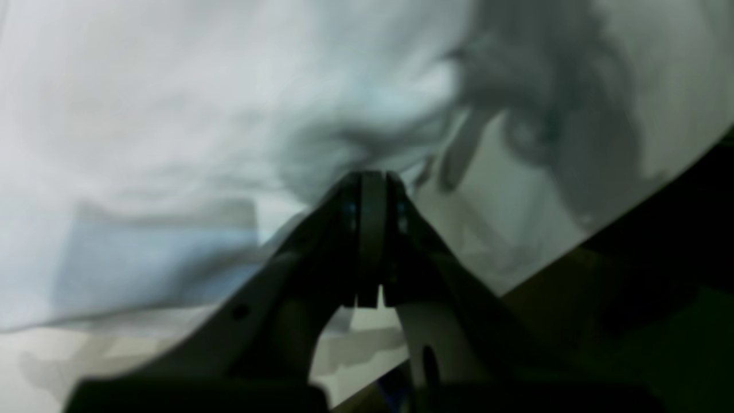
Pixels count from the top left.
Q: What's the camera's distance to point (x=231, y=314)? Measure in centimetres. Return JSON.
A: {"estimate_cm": 6.1}
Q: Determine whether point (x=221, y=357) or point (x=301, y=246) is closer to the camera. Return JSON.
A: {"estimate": "point (x=221, y=357)"}
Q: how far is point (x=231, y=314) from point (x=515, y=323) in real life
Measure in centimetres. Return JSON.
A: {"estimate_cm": 5.6}
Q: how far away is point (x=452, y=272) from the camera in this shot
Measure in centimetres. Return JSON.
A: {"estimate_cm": 7.1}
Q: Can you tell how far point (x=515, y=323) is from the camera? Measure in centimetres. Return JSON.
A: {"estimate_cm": 6.1}
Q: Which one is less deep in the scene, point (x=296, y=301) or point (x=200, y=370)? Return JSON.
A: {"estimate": "point (x=200, y=370)"}
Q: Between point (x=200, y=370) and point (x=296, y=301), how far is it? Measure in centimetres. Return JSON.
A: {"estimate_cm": 2.5}
